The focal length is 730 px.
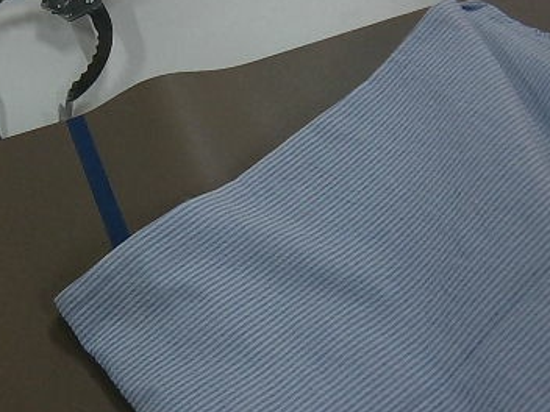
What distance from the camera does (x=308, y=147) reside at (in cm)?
37.3

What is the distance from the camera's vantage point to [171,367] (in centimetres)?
31.7

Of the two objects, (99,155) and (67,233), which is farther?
(99,155)

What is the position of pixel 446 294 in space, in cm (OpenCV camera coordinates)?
(8.0, 4.2, 35.0)

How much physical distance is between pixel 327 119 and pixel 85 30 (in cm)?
28.7

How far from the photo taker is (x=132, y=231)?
0.361 m

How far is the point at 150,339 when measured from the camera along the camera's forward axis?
12.50 inches

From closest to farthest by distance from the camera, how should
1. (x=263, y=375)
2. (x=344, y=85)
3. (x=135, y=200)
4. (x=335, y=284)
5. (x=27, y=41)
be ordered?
(x=263, y=375)
(x=335, y=284)
(x=135, y=200)
(x=344, y=85)
(x=27, y=41)

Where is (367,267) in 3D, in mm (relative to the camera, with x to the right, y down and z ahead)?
(44, 30, 354)

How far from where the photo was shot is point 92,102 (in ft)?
1.772

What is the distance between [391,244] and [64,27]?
1.175 feet

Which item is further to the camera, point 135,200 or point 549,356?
point 135,200

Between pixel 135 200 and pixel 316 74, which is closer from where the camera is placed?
pixel 135 200

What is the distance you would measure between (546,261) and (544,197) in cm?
3.6

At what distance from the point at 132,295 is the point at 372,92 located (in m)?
0.168

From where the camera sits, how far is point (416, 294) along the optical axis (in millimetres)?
350

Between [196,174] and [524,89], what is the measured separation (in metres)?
0.188

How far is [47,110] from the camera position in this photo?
1.758 feet

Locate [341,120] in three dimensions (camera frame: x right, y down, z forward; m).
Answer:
(0.034, -0.044, 0.383)

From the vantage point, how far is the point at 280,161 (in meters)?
0.367

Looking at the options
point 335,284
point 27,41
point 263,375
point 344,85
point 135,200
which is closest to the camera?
point 263,375

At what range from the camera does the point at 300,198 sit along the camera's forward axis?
362 mm

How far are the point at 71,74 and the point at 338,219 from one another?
0.292 meters
